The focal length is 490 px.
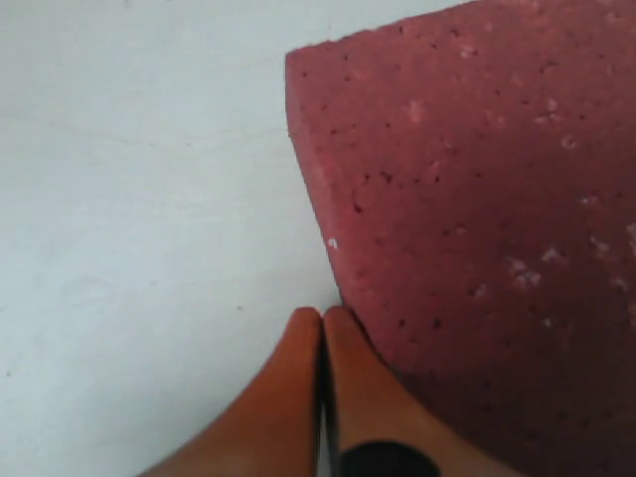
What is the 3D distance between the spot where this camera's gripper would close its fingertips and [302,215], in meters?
0.04

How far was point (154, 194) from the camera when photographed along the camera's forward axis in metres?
0.14

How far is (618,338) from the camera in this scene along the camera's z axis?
0.329 ft

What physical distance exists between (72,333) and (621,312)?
133 millimetres

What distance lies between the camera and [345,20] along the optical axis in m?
0.15

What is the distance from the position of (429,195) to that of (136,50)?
0.10m

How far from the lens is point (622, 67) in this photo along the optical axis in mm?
111

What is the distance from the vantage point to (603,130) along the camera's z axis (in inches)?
4.26

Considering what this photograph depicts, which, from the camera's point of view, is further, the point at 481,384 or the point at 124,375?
the point at 124,375

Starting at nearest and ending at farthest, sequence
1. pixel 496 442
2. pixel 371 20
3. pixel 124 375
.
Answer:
pixel 496 442 → pixel 124 375 → pixel 371 20

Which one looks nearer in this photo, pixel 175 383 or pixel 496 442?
pixel 496 442

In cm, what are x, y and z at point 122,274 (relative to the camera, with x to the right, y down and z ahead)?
(-5.4, 1.6, 13.7)

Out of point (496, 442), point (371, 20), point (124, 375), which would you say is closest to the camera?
point (496, 442)

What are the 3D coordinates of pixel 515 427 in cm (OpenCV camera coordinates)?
(4.0, 4.2, 9.8)

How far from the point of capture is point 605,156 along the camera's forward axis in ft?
0.35

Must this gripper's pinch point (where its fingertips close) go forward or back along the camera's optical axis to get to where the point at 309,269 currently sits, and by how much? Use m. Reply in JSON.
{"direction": "forward", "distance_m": 0.021}

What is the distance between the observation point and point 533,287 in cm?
10.2

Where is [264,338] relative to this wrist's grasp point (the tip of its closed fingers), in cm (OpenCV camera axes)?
(-1.6, 0.2, 1.7)

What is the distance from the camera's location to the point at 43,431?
12.8cm

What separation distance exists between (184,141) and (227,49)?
1.25 inches

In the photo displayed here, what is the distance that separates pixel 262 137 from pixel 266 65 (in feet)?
0.08

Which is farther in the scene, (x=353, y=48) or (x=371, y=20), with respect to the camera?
(x=371, y=20)

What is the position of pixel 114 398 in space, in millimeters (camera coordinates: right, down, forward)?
(-53, 48, 131)

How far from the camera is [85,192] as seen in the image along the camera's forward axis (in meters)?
0.14

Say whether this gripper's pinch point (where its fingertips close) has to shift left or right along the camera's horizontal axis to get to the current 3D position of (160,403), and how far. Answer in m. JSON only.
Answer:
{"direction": "left", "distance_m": 0.043}

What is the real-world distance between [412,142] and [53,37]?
11.3 centimetres

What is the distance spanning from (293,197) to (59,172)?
0.219 feet
